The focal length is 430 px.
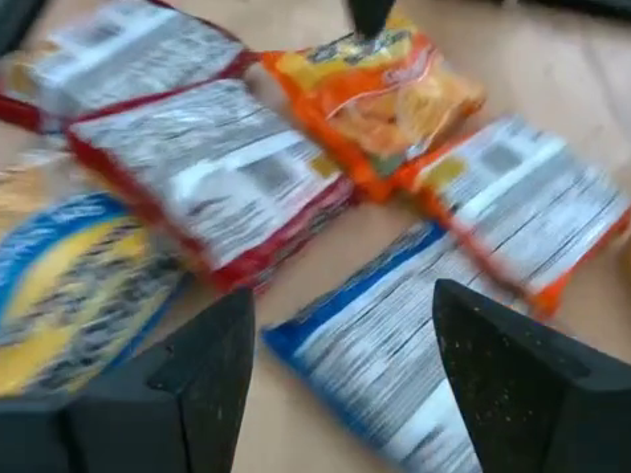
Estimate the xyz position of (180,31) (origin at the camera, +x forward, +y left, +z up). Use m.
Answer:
(0.274, 0.088, 0.134)

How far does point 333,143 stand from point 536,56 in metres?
0.264

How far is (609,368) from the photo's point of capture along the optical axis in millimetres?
63

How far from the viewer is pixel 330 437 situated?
0.639ft

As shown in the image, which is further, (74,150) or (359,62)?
(359,62)

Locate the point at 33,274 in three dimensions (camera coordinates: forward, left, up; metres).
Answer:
(0.162, 0.109, -0.015)

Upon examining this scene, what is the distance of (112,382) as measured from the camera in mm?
59

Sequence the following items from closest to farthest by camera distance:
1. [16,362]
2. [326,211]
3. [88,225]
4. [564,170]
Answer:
[16,362] → [88,225] → [326,211] → [564,170]

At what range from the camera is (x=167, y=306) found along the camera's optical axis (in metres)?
0.201

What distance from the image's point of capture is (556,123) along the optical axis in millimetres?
360

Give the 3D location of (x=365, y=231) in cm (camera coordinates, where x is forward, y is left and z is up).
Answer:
(25.8, -2.9, 0.3)

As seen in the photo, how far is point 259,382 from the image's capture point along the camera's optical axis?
0.656 feet

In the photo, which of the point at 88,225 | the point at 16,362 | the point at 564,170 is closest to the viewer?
the point at 16,362

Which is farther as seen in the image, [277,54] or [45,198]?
[277,54]

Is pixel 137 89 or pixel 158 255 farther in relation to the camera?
pixel 137 89

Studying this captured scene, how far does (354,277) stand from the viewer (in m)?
0.227

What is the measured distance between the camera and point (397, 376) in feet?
0.619

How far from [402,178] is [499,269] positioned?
7.6cm

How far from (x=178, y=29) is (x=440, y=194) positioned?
0.197 metres

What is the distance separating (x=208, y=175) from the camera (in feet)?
0.624

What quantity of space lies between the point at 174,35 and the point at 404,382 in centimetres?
24.6

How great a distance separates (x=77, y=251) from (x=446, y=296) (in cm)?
14.7

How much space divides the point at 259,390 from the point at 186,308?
5.2 centimetres
